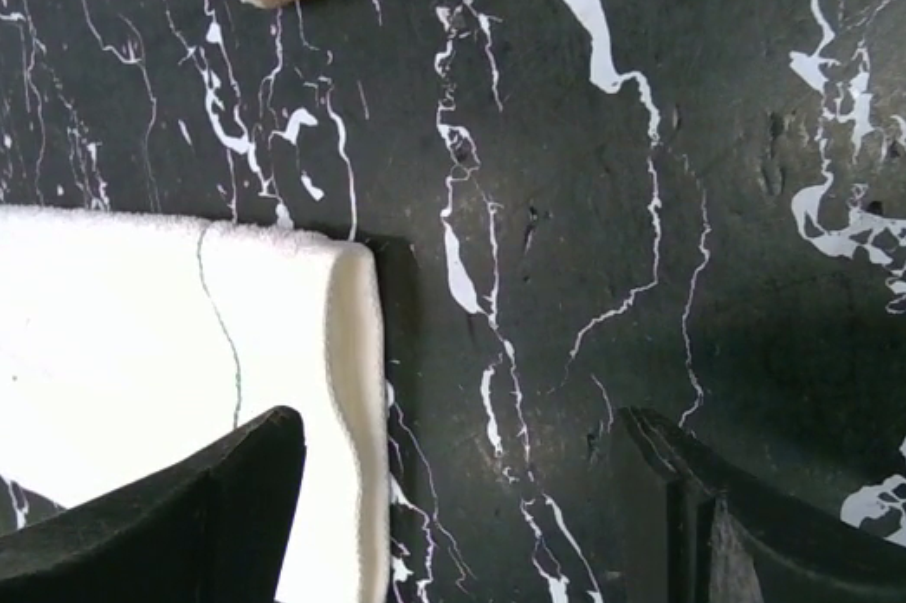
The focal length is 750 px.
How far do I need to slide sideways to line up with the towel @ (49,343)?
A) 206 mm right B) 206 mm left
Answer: B
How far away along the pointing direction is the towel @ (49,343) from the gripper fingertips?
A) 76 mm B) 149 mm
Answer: B
